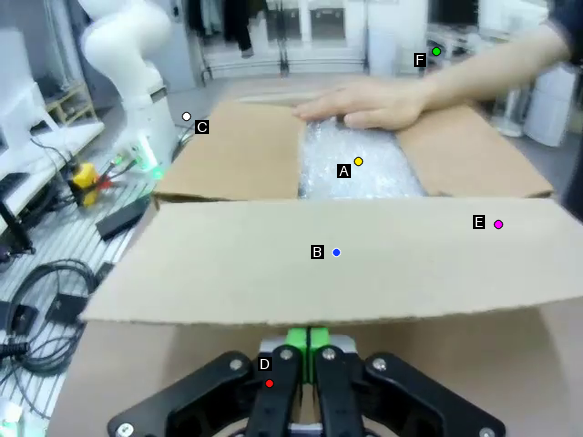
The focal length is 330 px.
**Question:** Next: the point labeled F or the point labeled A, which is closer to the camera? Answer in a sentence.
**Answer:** In this photo, of the point labeled F and the point labeled A, the one closer to the camera is the point labeled A.

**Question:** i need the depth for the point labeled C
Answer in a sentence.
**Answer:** Seen from the camera, the point labeled C lies at a depth of 292 cm.

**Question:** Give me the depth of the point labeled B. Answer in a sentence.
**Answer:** The photo places the point labeled B at a depth of 18 cm.

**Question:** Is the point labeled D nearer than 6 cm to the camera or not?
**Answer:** no

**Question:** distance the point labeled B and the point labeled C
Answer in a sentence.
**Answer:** The distance of the point labeled B from the point labeled C is about 313 cm.

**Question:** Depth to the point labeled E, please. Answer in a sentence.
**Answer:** Relative to the camera, the point labeled E sits at a depth of 20 cm.

